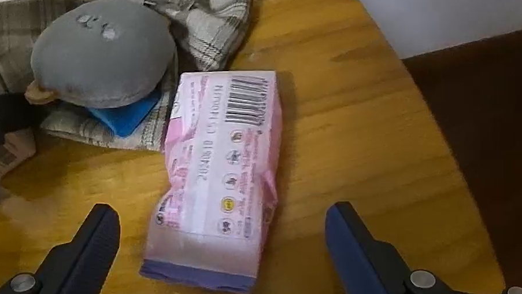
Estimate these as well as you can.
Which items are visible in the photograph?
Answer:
A pink and white packet, a rounded grey object, a checked cloth, a small blue item, a wooden table and two dark gripper fingers are visible.
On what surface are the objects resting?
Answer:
A wooden tabletop
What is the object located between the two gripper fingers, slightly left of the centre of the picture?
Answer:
A pink and white packet
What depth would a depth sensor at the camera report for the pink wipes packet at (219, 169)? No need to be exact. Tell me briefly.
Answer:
Roughly 5 inches from the viewpoint.
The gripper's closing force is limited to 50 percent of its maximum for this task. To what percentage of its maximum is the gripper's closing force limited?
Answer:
The closing force is limited to 50 percent of its maximum.
